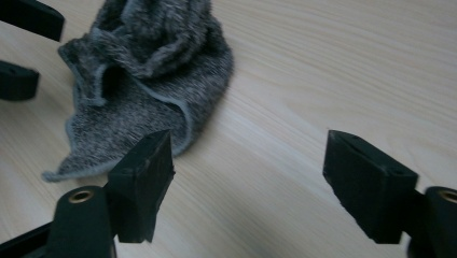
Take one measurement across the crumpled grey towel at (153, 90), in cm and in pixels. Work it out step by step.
Real span: about 13.5 cm
Opposite edges: (73, 90), (225, 90)
Apparent span = 225 - 73 = 152 px
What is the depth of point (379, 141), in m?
0.167
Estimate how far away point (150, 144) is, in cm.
8.4
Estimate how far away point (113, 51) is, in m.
0.164
